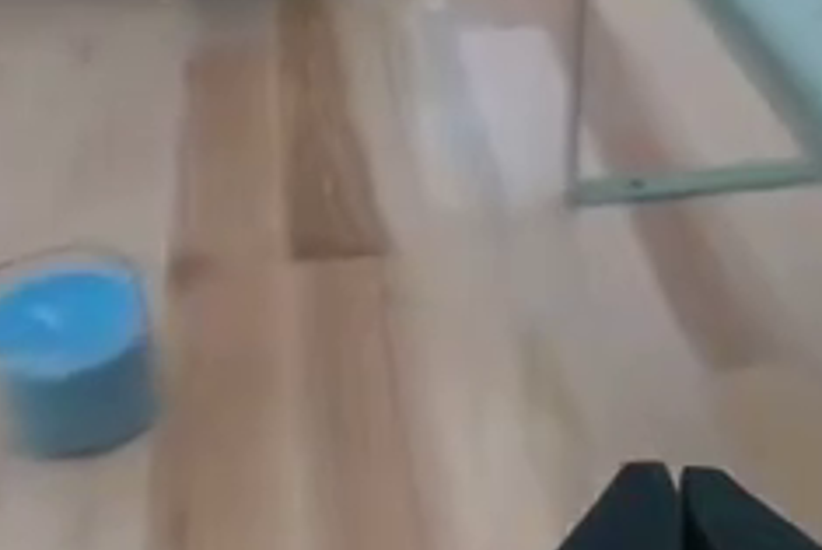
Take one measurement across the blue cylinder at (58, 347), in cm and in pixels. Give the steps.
True span ~ 6.2 cm
Edges: (54, 257), (63, 457)
Span in pixels = sqrt((63 - 54)**2 + (457 - 257)**2) = 200 px
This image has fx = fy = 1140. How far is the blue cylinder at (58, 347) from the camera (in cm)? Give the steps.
Depth = focal length * true span / span in pixels = 1140 * 6.2 / 200 = 35.3 cm
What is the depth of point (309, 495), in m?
0.33
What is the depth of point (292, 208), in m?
0.44
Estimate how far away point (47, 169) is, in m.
0.46
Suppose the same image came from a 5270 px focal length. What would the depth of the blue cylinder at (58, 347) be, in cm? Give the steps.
Depth = focal length * true span / span in pixels = 5270 * 6.2 / 200 = 163.4 cm
